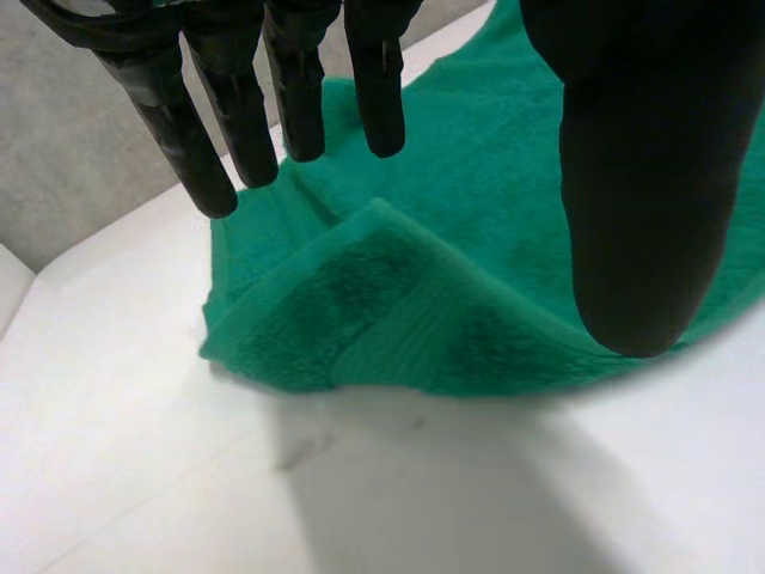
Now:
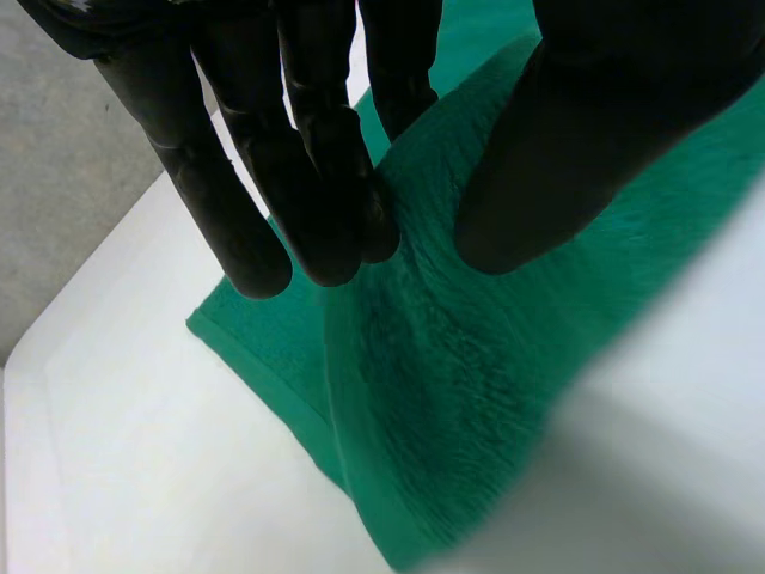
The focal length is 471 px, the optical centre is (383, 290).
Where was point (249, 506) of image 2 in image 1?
[150, 513]
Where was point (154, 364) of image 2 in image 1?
[147, 321]
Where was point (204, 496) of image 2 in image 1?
[118, 481]
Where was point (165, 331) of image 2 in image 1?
[172, 293]
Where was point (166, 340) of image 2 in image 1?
[169, 301]
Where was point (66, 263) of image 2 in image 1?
[128, 198]
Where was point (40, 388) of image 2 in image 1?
[51, 304]
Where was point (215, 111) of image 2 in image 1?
hidden
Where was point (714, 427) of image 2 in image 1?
out of view
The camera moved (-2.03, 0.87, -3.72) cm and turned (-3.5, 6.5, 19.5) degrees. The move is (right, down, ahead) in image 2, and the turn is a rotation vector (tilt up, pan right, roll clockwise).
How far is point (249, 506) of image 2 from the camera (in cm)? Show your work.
Same point in image 1: (150, 513)
Lens distortion: small
Without the rotation = (150, 513) rotated by (3.5, -6.5, -19.5) degrees = (177, 565)
Parallax in x = 177 − 249 = -72 px
Pixels from centre = 177 − 383 = -206 px
Depth = (focal length × move right − pixels from centre × move ahead) / parallax = (471 × (-2.03) − (-206) × (-3.72)) / (-72) = (-956.13 − 766.32) / (-72) = -1722.45 / (-72) = 23.9 cm
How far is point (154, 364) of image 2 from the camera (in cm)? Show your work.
Same point in image 1: (147, 321)
Lens distortion: small
Without the rotation = (147, 321) rotated by (3.5, -6.5, -19.5) degrees = (100, 384)
Parallax in x = 100 − 154 = -54 px
Pixels from centre = 100 − 383 = -283 px
Depth = (focal length × move right − pixels from centre × move ahead) / parallax = (471 × (-2.03) − (-283) × (-3.72)) / (-54) = (-956.13 − 1052.76) / (-54) = -2008.89 / (-54) = 37.2 cm
